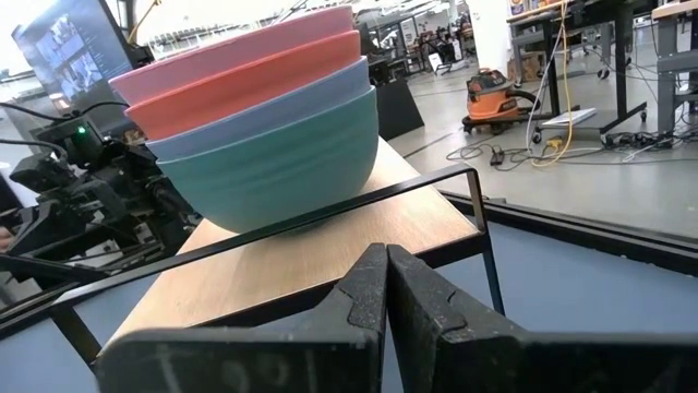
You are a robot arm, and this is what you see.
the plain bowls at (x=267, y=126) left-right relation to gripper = Left
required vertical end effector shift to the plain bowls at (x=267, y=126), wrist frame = Up by 1.0 inches
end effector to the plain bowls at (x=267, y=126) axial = 3.5 inches
